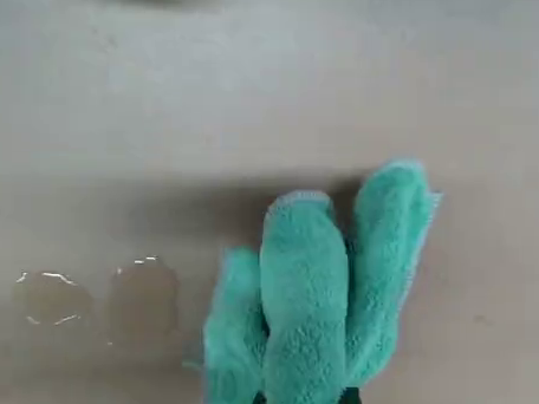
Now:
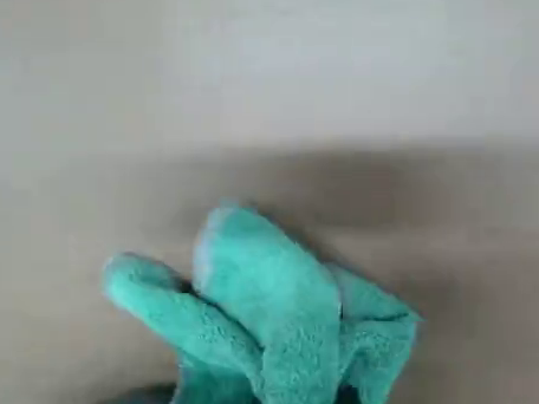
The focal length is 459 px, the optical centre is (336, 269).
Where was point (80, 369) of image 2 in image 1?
out of view
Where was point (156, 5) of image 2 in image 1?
out of view
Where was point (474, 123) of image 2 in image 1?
[131, 130]
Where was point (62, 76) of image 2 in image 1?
out of view
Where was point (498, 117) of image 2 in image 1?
[148, 127]
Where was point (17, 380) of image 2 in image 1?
out of view
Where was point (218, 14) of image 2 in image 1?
out of view
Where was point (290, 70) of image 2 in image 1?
out of view
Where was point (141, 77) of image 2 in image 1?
out of view
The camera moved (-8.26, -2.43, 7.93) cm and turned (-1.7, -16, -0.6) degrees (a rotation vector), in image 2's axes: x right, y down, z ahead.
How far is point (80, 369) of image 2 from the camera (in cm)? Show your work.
In image 1: out of view, so can't triangulate
Estimated depth ≈ 20.0 cm
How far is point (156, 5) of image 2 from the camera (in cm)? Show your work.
In image 1: out of view, so can't triangulate
Estimated depth ≈ 15.1 cm
